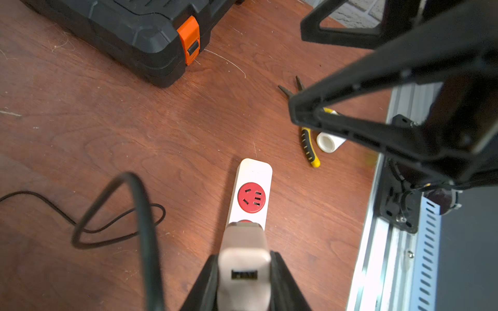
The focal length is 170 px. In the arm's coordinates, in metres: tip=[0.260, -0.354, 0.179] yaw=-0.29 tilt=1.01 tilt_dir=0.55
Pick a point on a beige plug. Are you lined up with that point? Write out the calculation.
Beige plug: at (244, 271)
Going straight down, the gripper lands at: (245, 258)
Gap right in the image ~ -0.009 m
Gap up in the image ~ -0.003 m
Image right, in the arm's axes = (cos(yaw), sin(yaw)) = (cos(-0.29), sin(-0.29)) = (0.958, -0.286)
Image up, in the arm's axes = (-sin(yaw), cos(yaw)) = (0.286, 0.958)
Move = gap right * image right + gap up * image up = -0.009 * (0.958, -0.286) + (-0.003) * (0.286, 0.958) = (-0.009, 0.000) m
Target = tip + move = (0.260, -0.354) + (-0.009, 0.000) = (0.251, -0.354) m
Distance to move = sqrt((-0.009)**2 + 0.000**2) = 0.009 m
Lined up (within 0.02 m)? 0.009 < 0.02, so yes
